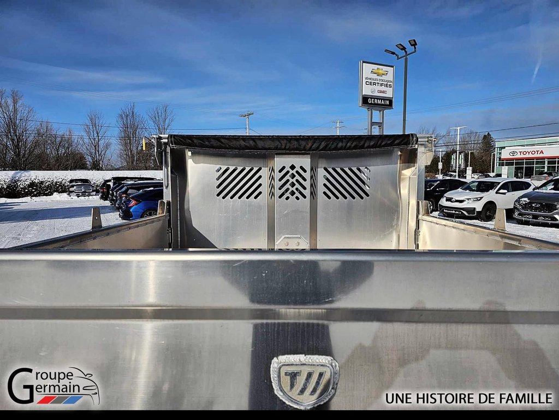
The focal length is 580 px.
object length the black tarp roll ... 2.03 meters
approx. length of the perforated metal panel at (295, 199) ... 2.13 meters
